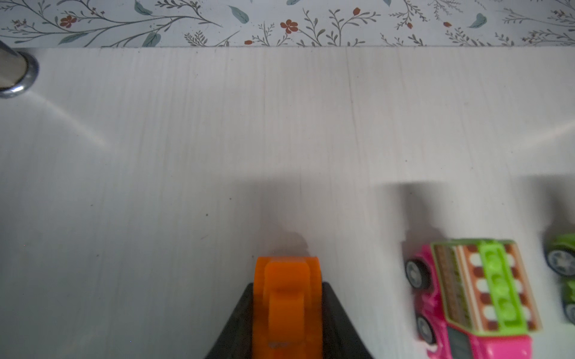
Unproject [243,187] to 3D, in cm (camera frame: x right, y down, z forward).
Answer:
(-2.5, 0.4, 11.2)

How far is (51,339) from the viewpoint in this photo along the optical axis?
93 millimetres

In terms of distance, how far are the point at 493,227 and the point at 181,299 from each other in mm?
167

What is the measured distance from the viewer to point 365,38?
0.727 feet

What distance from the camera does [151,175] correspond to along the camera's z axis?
4.43 inches

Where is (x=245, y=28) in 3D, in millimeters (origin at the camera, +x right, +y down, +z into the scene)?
(-46, -154, 220)

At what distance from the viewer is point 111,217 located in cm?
10.6

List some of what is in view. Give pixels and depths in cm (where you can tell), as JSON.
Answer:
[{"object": "pink vehicle", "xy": [472, 298], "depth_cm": 7.2}, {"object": "orange toy vehicle", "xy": [287, 307]}, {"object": "white board", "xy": [186, 140], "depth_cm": 11.8}, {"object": "chrome shelf leg", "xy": [13, 74]}]

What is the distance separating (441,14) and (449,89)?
0.176 m

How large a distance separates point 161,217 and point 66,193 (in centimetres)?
5.4

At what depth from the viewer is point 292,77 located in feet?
0.427

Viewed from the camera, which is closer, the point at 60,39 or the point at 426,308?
the point at 426,308

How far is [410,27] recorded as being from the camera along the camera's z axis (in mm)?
227

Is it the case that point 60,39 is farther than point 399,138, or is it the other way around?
point 60,39

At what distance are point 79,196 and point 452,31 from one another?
1.183 feet

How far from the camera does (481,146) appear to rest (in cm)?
12.2

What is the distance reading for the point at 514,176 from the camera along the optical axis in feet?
0.386

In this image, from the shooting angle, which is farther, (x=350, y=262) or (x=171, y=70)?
(x=171, y=70)
